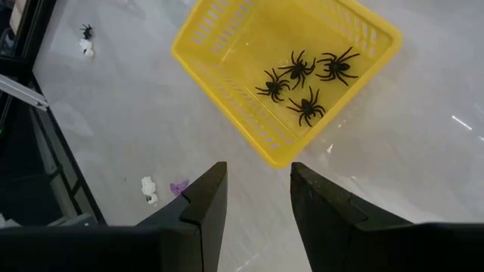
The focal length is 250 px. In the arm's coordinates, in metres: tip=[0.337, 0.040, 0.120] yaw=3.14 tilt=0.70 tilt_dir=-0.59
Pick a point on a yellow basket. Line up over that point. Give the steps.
Yellow basket: pixel (240, 35)
Spot straight below the gripper: (335, 158)
Offset right in the image ≈ -0.088 m
Offset up in the image ≈ 0.121 m
Image right, in the arm's axes = (cos(yaw), sin(yaw)) = (cos(3.14), sin(3.14)) = (-1.000, 0.002)
Image up, in the arm's axes = (-sin(yaw), cos(yaw)) = (-0.002, -1.000)
Move = offset right · image right + offset up · image up = -0.088 · (-1.000, 0.002) + 0.121 · (-0.002, -1.000) = (0.088, -0.121) m
New position = tip + move = (0.337, 0.040) + (0.088, -0.121) = (0.425, -0.081) m
Length of the move = √(0.088² + (-0.121)²) = 0.150 m
Lined up already (within 0.02 m)? 0.150 ≥ 0.02, so no
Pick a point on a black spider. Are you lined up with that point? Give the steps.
Black spider: pixel (336, 65)
Spot straight below the gripper: (335, 158)
Offset right in the image ≈ 0.003 m
Offset up in the image ≈ 0.076 m
Image right, in the arm's axes = (cos(yaw), sin(yaw)) = (cos(3.14), sin(3.14)) = (-1.000, 0.002)
Image up, in the arm's axes = (-sin(yaw), cos(yaw)) = (-0.002, -1.000)
Move = offset right · image right + offset up · image up = 0.003 · (-1.000, 0.002) + 0.076 · (-0.002, -1.000) = (-0.003, -0.076) m
New position = tip + move = (0.337, 0.040) + (-0.003, -0.076) = (0.334, -0.036) m
Length of the move = √((-0.003)² + (-0.076)²) = 0.076 m
Lined up (within 0.02 m)? 0.076 ≥ 0.02, so no
